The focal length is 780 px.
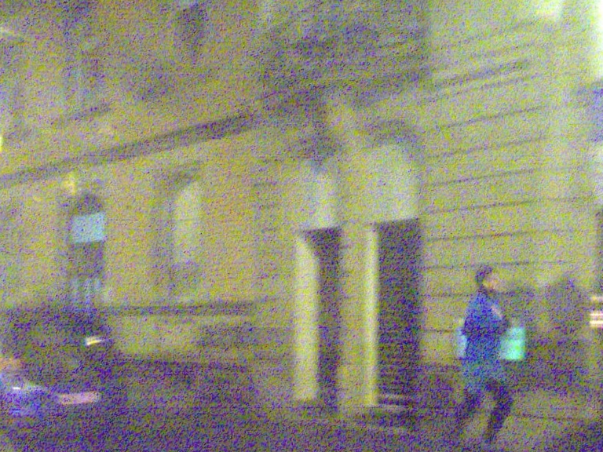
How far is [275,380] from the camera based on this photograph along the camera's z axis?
1037cm

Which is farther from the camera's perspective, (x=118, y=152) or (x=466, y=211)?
(x=118, y=152)

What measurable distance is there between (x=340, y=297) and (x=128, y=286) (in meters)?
3.81

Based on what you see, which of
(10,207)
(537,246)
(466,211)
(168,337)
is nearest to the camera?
(537,246)

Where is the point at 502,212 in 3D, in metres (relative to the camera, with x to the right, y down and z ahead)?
(2.14, -0.14, 8.32)

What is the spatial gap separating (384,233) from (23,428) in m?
4.91

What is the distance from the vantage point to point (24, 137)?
52.2ft

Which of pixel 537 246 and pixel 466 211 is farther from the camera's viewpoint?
pixel 466 211

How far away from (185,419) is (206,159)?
147 inches

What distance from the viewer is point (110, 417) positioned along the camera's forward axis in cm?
867

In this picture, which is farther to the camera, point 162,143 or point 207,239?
point 162,143

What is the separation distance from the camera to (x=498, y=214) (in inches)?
329

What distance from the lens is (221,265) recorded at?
11.5 m

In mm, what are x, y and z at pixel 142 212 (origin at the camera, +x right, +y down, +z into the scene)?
(-2598, -198, 13022)

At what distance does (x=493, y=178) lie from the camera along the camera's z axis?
27.6 ft

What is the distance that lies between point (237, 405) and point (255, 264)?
6.38 feet

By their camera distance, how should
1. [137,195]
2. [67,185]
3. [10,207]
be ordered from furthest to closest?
[10,207] → [67,185] → [137,195]

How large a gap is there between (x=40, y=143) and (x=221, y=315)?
6.33 meters

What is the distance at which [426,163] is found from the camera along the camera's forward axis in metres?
9.09

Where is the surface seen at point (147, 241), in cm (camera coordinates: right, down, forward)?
(-251, 26, 1288)

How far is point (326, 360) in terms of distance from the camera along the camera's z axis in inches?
436

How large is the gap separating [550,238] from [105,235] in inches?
391

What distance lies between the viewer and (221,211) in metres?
11.6
